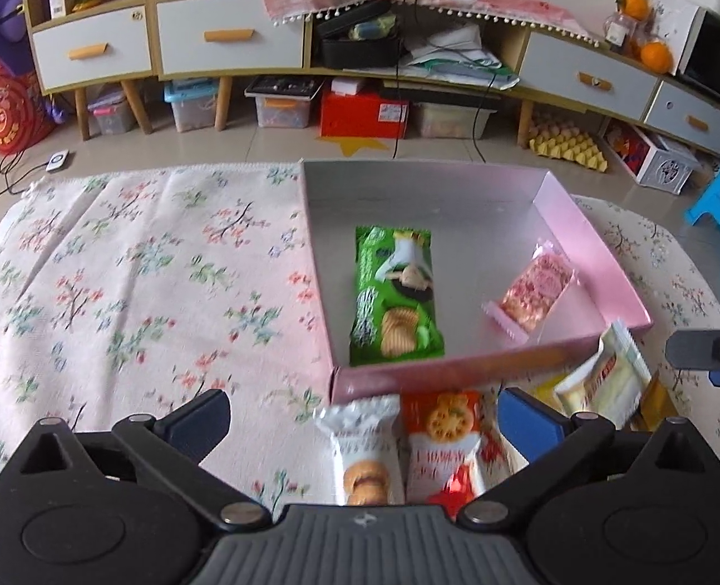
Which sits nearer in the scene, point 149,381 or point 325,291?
point 149,381

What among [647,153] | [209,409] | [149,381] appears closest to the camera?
[209,409]

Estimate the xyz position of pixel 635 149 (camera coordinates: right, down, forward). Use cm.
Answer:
(94.1, -49.2, 112.8)

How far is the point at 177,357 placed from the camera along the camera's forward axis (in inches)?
9.91

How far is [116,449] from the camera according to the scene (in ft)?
0.258

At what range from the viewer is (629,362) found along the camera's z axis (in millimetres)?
244

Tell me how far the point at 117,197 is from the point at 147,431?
0.343 m

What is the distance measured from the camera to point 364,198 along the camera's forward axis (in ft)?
1.199

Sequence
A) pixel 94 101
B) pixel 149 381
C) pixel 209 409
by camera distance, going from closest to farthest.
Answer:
1. pixel 209 409
2. pixel 149 381
3. pixel 94 101

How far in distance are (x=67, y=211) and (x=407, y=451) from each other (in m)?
0.370

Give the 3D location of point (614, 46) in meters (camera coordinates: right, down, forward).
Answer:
(0.708, -0.688, 0.842)

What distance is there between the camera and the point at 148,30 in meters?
0.753

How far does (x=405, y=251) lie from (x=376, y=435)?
4.66 inches

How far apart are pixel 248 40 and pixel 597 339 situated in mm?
945

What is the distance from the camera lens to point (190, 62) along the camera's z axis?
843mm

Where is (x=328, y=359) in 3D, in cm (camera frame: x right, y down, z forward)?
(-1.7, 3.6, 21.9)

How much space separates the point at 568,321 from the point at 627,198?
1050 mm

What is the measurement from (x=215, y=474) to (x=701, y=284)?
1.716 feet

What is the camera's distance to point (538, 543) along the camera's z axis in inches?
1.95

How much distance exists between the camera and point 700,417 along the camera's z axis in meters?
0.257

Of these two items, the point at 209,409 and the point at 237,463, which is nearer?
the point at 209,409

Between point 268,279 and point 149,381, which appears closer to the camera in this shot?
point 149,381

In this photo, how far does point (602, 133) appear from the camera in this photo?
50.70 inches
